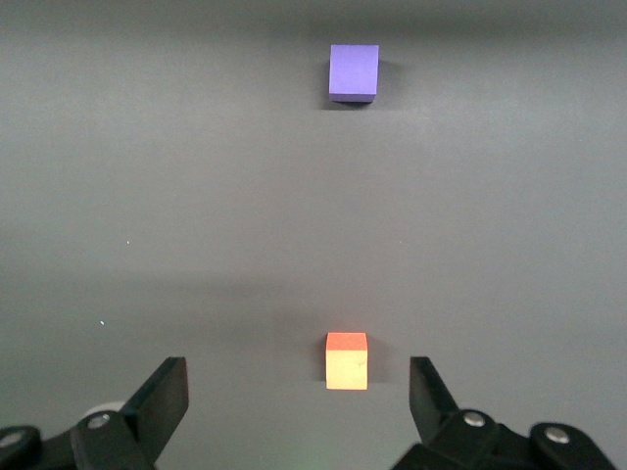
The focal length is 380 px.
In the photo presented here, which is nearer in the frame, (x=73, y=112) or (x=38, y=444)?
(x=38, y=444)

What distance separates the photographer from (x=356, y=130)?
0.550m

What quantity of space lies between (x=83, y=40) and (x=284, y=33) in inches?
11.86

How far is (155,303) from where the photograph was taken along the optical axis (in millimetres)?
618

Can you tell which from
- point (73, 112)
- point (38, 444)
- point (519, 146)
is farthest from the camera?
point (73, 112)

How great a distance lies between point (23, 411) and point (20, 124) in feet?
1.634

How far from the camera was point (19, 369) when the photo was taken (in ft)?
2.157

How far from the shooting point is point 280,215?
578 mm

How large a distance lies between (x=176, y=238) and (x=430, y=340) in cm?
43.0

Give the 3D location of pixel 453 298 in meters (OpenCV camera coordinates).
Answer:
(0.210, 0.095, 0.580)

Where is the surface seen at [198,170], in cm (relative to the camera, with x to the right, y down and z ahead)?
(-17.9, -10.0, 57.7)

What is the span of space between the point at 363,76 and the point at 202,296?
1.336 feet

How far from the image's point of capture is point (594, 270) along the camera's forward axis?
55.7 centimetres

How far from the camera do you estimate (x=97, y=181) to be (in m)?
0.592

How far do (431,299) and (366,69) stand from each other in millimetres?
345

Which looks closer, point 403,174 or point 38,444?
point 38,444

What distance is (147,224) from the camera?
59.7cm

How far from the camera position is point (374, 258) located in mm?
579

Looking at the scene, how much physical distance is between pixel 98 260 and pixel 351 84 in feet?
1.577

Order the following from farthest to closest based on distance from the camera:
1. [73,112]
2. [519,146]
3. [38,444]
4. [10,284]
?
1. [10,284]
2. [73,112]
3. [519,146]
4. [38,444]

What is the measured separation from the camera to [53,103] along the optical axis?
0.576 meters

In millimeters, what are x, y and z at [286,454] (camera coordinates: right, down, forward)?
(-51, 375, 646)

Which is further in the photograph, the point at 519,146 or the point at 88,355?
the point at 88,355
